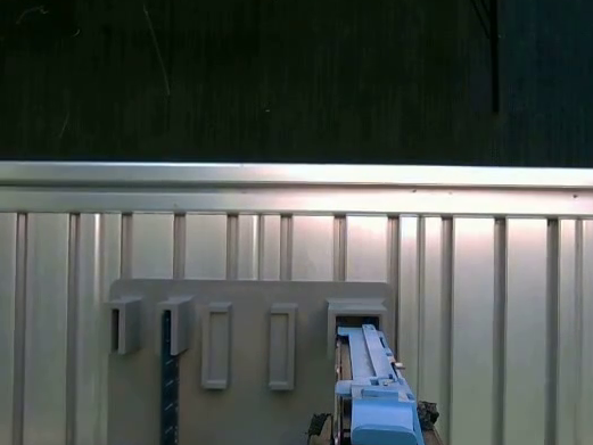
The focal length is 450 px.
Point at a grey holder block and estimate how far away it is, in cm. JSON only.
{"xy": [281, 346], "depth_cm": 31.7}
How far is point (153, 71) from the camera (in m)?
1.152
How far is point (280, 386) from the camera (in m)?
0.314
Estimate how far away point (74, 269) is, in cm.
33.1
